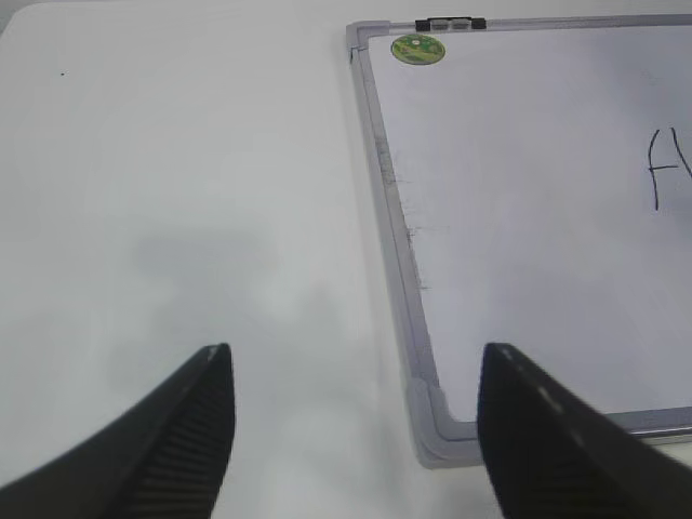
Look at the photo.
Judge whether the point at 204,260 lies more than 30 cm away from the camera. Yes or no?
Yes.

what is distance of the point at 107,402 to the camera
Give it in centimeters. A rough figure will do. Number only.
31

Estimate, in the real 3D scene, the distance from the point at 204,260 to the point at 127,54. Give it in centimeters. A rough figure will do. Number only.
27

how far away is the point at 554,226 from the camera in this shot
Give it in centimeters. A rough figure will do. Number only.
39

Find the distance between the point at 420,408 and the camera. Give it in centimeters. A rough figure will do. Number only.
31

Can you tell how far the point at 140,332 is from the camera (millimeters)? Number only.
343

